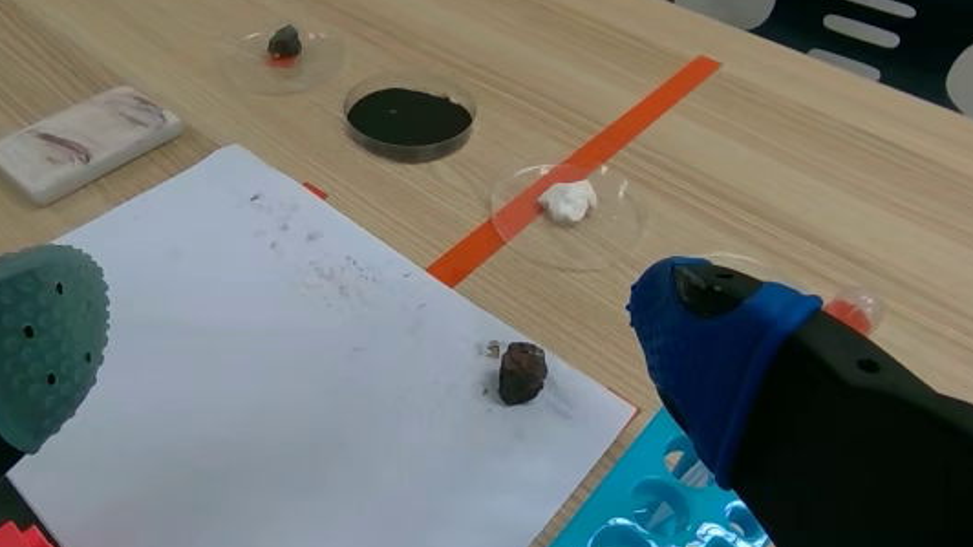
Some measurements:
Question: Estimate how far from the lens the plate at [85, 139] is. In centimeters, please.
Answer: 43.0 cm

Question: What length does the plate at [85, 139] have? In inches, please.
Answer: 3.9 in

